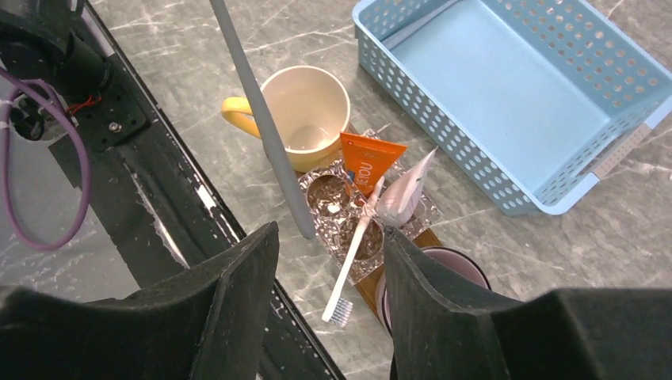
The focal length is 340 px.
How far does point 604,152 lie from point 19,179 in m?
0.652

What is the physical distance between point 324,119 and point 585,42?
1.031ft

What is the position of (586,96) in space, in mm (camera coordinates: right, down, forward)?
(309, -117, 431)

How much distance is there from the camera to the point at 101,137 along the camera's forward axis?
410 mm

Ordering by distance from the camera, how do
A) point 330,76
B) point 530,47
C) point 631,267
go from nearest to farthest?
point 330,76 < point 631,267 < point 530,47

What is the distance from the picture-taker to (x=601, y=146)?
1.200ft

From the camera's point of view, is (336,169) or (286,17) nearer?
(336,169)

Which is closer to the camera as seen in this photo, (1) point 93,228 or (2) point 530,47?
(1) point 93,228

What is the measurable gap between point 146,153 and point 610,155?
0.503 metres

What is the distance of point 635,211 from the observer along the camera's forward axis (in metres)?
0.401

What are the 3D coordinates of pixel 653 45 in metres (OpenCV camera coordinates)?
(0.413, -0.190, 0.452)

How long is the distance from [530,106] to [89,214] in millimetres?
546

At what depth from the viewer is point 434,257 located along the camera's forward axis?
285mm

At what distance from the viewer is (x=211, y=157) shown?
0.415 m

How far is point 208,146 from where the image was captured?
418mm

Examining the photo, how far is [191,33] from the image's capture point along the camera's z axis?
453 millimetres

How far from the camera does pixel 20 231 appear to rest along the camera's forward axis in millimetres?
390

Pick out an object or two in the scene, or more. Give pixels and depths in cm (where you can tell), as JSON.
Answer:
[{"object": "blue slatted basket", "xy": [507, 86], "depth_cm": 43.5}, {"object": "white toothbrush", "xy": [353, 253], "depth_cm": 27.9}, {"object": "white-silver toothpaste", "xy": [404, 194], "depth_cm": 22.2}, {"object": "clear holder", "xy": [337, 206]}, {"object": "yellow cup", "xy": [305, 115], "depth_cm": 36.5}, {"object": "grey toothbrush", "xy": [262, 119]}]
